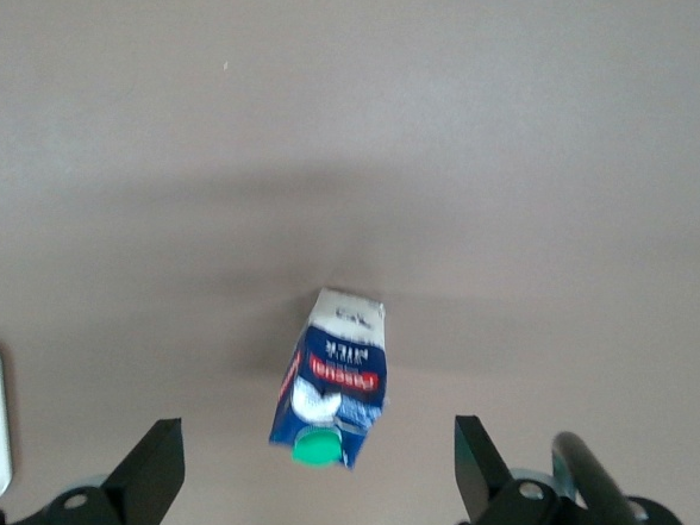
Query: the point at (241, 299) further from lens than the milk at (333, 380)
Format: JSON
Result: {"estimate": true}
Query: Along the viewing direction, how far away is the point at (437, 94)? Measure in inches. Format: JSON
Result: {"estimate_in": 18}
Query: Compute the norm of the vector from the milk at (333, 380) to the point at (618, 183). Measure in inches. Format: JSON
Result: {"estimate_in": 14}
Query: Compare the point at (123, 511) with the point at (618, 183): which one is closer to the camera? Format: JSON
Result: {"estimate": "point at (123, 511)"}
